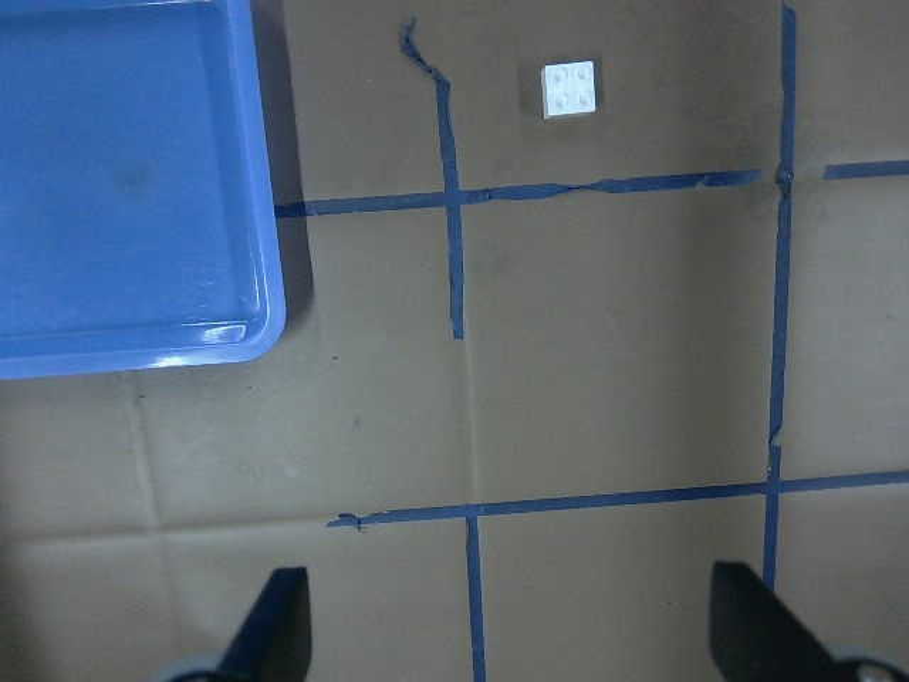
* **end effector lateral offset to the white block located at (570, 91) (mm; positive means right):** 61
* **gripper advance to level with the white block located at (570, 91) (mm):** 295
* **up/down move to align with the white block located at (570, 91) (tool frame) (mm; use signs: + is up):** 190
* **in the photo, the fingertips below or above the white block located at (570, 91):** below
